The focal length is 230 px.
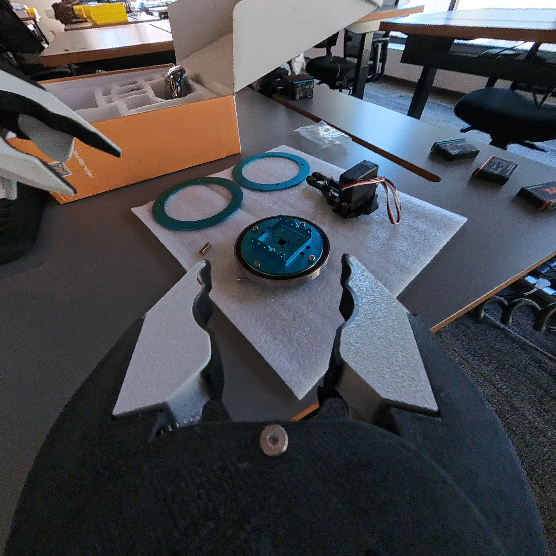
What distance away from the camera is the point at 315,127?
1.434 feet

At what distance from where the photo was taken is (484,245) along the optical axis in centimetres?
24.6

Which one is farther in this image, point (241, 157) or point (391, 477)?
point (241, 157)

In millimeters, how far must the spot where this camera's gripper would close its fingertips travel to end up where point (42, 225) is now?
343

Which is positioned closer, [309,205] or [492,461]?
[492,461]

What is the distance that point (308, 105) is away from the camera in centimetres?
56.6

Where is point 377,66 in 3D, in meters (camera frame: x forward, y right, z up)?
(1.810, 0.770, 1.641)

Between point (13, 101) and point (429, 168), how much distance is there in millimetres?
469

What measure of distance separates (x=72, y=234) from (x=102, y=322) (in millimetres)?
157

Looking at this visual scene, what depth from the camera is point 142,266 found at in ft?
0.815

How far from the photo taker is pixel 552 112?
101.4 centimetres

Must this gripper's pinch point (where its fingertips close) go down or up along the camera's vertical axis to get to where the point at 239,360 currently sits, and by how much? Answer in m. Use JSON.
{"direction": "down", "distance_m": 0.077}

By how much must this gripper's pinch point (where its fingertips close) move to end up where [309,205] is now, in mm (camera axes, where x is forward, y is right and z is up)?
(146, 42, 79)

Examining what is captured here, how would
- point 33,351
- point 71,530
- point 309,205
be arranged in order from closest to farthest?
point 71,530 → point 33,351 → point 309,205

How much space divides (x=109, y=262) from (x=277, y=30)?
1.273 ft

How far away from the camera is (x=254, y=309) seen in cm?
20.4

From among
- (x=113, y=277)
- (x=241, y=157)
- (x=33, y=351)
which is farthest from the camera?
(x=241, y=157)

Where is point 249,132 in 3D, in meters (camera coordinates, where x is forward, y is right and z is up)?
(0.473, -0.058, 0.296)

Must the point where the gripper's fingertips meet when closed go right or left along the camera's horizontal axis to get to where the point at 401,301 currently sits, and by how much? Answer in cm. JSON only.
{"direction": "right", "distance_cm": 11.1}

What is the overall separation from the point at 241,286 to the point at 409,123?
49.9cm

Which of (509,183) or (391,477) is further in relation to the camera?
(509,183)

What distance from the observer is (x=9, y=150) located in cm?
15.8

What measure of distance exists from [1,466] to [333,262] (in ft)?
0.917

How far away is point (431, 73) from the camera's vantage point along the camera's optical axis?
127.5 cm

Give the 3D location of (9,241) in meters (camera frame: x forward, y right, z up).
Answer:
(0.257, -0.295, 0.040)

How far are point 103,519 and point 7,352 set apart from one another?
0.248 metres

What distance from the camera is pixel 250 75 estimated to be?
1.151 feet
